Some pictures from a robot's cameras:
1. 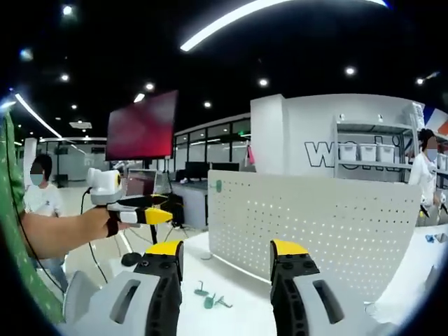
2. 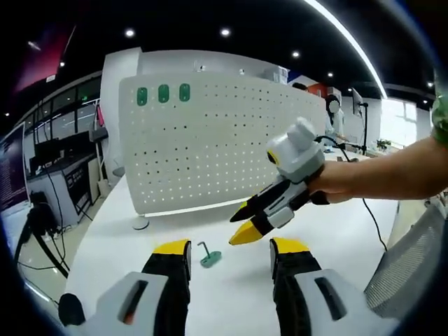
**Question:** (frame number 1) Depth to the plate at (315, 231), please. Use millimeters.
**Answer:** around 305 millimeters

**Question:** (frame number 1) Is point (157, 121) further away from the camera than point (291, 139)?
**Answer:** no

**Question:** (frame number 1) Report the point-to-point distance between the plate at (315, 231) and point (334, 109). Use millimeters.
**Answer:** around 2768 millimeters

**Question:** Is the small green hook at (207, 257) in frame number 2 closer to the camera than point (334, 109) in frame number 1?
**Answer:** yes

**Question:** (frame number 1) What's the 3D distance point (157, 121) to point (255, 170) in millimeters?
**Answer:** around 2338 millimeters

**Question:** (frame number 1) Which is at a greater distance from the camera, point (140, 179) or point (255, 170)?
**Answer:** point (255, 170)

